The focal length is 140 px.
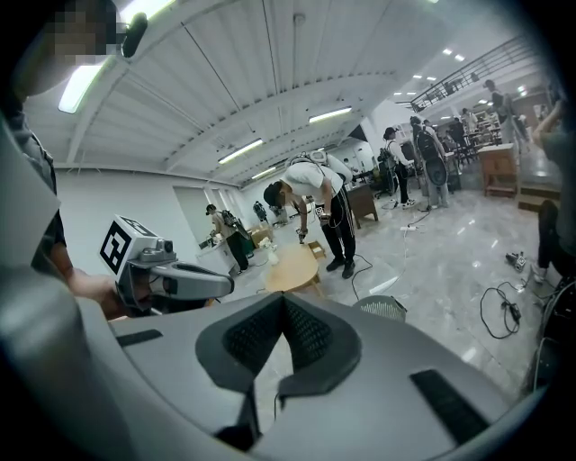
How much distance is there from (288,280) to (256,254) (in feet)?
9.044

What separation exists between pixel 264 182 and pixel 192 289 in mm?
5400

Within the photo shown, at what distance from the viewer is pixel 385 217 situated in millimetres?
2321

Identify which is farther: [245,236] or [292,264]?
[245,236]

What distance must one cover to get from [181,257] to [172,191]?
154.3 cm

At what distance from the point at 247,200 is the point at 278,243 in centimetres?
259.6

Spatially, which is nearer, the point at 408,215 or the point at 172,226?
the point at 408,215

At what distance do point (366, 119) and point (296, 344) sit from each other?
5.444m

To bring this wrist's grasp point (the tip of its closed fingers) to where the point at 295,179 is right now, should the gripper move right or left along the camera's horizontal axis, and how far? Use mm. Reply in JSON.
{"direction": "right", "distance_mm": 101}

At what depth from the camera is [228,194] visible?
507.9 cm

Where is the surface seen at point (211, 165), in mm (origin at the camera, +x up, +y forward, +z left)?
(1797, 3539, 2186)

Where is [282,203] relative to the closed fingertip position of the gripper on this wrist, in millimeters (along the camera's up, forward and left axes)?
(264, 1171, 24)

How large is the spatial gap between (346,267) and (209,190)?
4.599m

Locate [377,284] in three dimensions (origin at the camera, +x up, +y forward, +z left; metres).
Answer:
(-0.567, 1.111, -0.888)

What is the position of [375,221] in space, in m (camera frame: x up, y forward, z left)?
(0.084, 2.365, -1.750)

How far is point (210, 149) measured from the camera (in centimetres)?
276.9

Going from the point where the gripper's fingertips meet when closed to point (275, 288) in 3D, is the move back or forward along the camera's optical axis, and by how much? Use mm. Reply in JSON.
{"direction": "forward", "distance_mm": 931}

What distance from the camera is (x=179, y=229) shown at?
2.432m

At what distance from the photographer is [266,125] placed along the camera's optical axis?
284.3cm

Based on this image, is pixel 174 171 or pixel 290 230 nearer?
pixel 174 171

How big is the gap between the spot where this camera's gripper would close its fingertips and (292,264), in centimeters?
126.9

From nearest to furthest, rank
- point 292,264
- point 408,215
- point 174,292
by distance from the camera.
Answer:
point 174,292, point 292,264, point 408,215

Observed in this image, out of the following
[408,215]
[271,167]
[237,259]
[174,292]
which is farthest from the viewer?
[271,167]

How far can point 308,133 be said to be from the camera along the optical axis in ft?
12.732

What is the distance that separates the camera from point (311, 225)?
3594 mm

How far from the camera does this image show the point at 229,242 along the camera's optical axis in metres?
2.930

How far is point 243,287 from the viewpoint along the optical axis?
219.4cm
